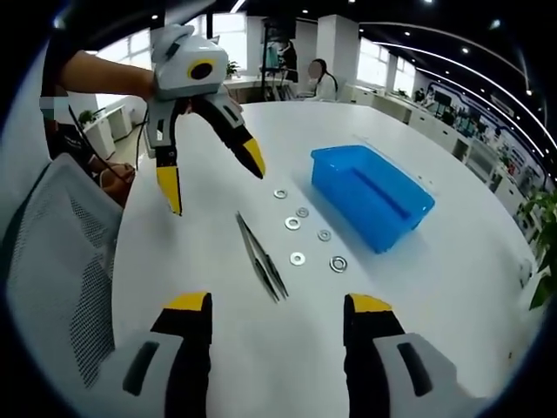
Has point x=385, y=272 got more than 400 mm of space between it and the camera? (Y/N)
N.

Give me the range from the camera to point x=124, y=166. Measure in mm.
548 mm.

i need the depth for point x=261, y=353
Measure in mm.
120 mm.

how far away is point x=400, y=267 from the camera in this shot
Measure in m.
0.180 m.

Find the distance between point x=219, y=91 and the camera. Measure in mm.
181 mm.

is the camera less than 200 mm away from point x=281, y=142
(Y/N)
N.

